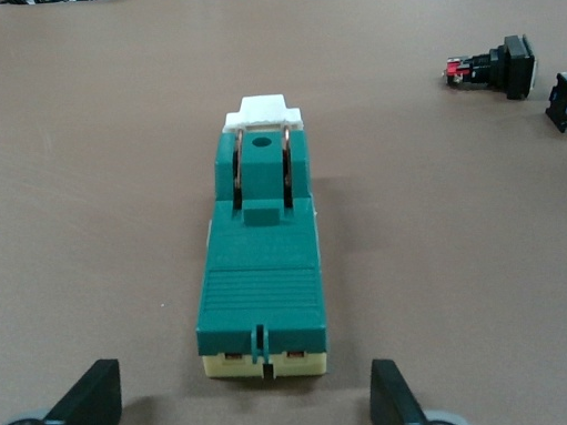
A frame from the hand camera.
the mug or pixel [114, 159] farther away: mug not visible
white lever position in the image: [263, 114]
